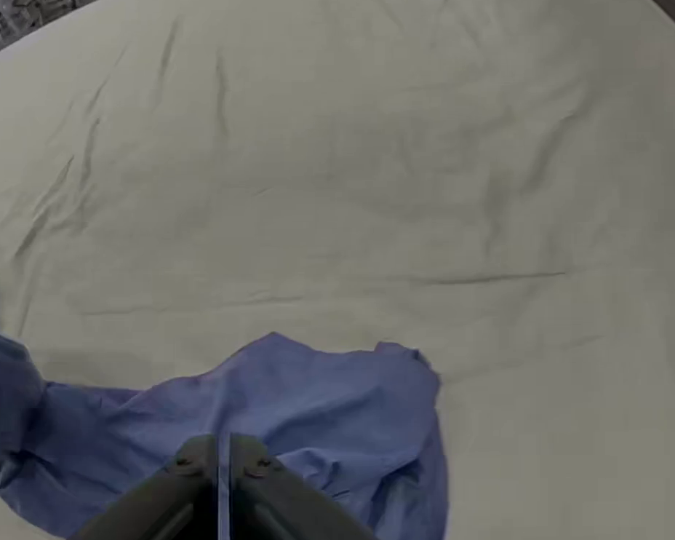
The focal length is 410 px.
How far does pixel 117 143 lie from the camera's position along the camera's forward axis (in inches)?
20.30

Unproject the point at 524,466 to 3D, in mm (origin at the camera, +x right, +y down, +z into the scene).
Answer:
(139, 133, 259)

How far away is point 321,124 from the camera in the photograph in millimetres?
462

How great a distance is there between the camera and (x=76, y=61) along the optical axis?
0.738 m

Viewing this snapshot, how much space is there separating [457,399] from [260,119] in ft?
1.255

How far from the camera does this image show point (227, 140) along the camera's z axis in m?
0.472

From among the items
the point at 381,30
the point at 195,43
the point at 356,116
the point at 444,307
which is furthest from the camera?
the point at 195,43

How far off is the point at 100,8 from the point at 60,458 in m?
1.310

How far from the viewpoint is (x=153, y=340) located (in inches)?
13.58

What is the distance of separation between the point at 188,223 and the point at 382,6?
49.0 cm

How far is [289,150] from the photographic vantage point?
447mm

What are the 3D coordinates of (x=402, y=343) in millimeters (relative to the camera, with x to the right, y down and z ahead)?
(51, 56, 318)

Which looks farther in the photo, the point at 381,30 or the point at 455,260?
the point at 381,30

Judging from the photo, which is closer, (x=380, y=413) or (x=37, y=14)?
(x=380, y=413)

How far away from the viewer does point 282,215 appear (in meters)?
0.398

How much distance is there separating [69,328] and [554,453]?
452mm

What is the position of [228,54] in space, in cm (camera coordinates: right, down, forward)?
(-15.6, -34.4, 58.6)

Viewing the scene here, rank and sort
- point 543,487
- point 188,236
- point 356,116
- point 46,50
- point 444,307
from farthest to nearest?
point 46,50, point 356,116, point 188,236, point 444,307, point 543,487

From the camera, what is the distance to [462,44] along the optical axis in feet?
1.685

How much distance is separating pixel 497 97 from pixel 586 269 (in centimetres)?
23.1

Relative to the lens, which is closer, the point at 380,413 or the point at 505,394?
the point at 380,413

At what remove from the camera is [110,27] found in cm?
81.4

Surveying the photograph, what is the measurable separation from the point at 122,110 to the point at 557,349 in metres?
0.649
